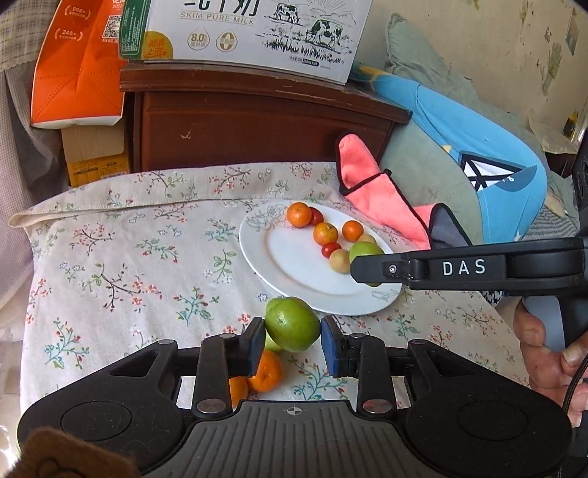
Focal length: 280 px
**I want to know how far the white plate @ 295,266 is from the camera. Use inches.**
12.2 inches

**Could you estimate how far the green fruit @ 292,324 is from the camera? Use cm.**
13.6 centimetres

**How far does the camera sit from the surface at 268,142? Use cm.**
41.9 centimetres

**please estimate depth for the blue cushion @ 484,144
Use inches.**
14.0 inches

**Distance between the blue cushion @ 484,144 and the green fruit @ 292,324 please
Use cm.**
42.0 centimetres

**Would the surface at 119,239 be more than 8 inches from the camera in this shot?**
yep

